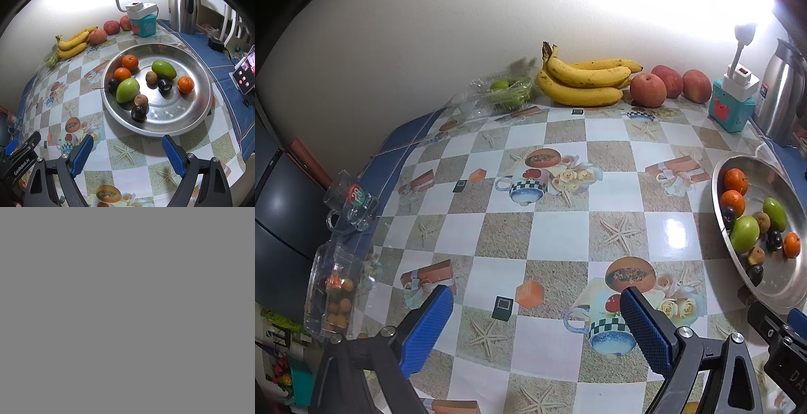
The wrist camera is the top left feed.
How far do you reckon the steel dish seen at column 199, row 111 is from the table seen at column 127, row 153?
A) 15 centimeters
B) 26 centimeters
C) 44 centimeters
A) 15 centimeters
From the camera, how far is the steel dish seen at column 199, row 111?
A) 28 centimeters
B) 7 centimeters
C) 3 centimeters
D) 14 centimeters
D) 14 centimeters
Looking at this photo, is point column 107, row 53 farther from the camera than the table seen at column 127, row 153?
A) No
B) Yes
B) Yes
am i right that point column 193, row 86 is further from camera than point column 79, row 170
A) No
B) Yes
B) Yes
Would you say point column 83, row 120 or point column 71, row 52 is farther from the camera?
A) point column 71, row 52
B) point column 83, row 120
A) point column 71, row 52
